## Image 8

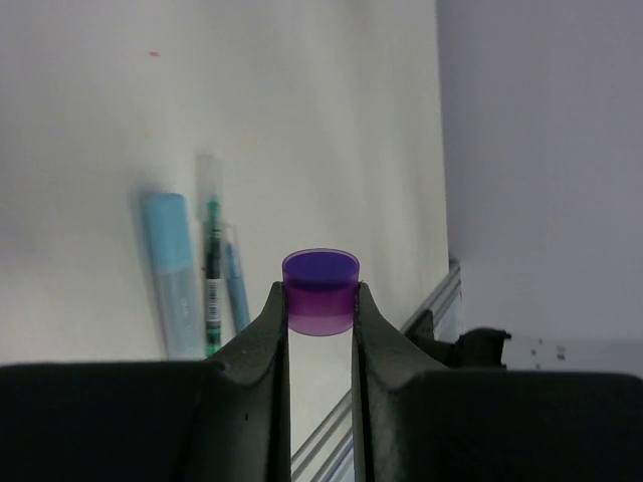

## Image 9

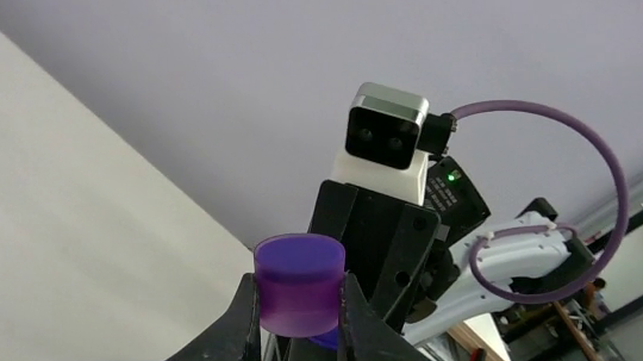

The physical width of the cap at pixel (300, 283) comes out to 2.3 centimetres.
